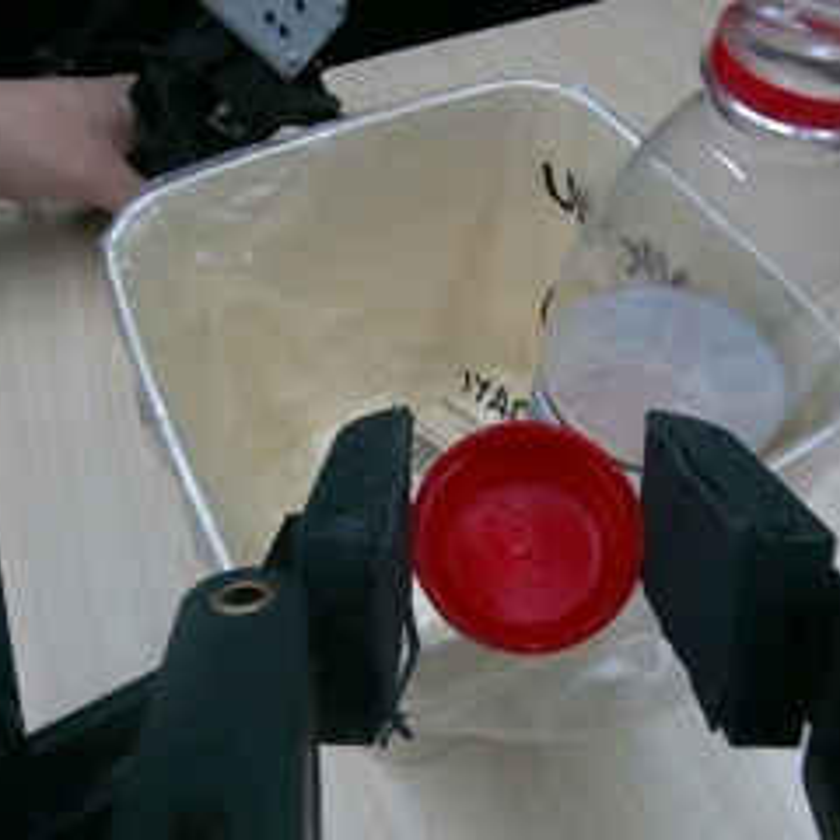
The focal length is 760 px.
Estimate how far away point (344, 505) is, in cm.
7.7
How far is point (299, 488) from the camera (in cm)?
31.7
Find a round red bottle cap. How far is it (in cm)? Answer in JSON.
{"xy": [526, 537], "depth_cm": 10.1}
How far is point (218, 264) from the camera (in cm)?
23.5
